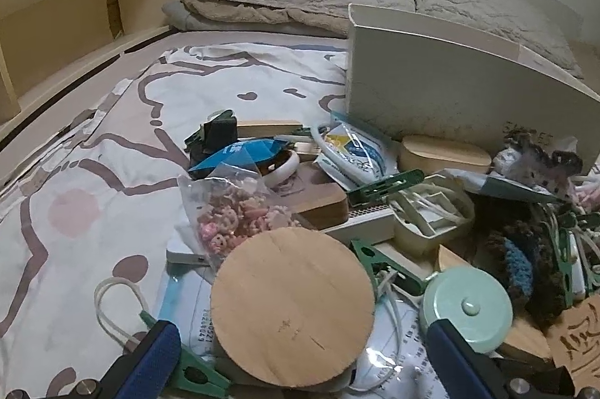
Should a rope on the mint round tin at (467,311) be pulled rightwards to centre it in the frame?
no
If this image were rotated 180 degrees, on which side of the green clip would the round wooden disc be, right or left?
left
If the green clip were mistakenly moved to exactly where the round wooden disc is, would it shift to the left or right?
right
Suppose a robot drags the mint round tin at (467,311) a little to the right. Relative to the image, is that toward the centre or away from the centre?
away from the centre
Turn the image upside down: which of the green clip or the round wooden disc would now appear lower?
the round wooden disc
